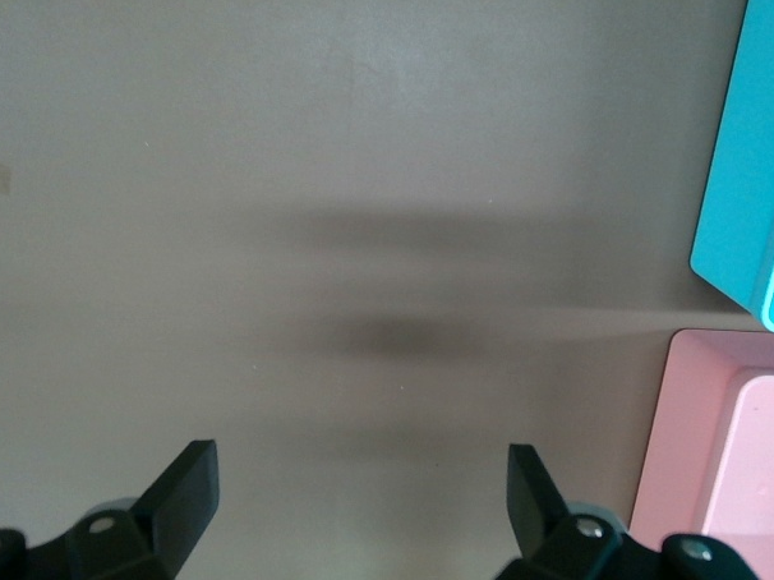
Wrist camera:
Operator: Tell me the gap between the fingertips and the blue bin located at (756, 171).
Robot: 306 mm
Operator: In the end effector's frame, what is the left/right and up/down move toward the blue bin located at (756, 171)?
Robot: right 239 mm, up 108 mm
